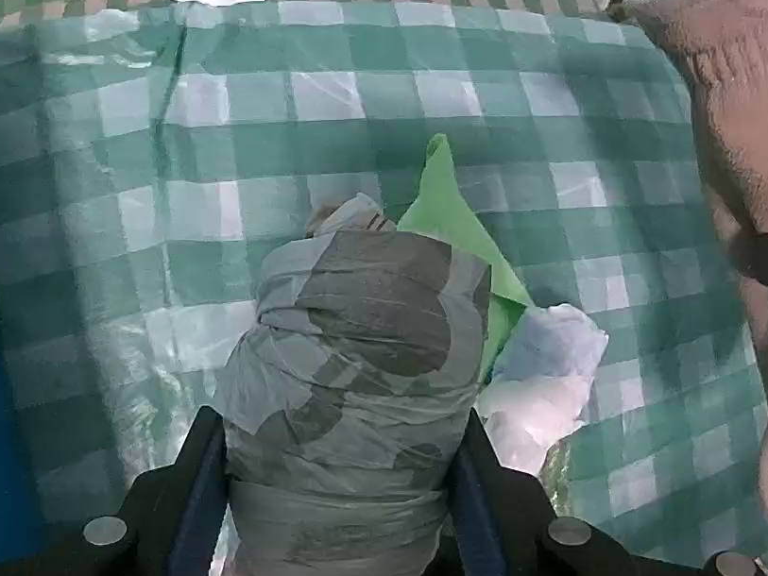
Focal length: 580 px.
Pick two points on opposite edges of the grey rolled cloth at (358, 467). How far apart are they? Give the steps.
Real span ≈ 4.2 cm
Endpoints: (225, 432), (443, 490)
Apparent span = √((443 − 225)² + (490 − 432)²) = 226 px
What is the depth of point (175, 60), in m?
0.277
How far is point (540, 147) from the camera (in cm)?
31.3
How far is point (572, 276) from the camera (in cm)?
30.1
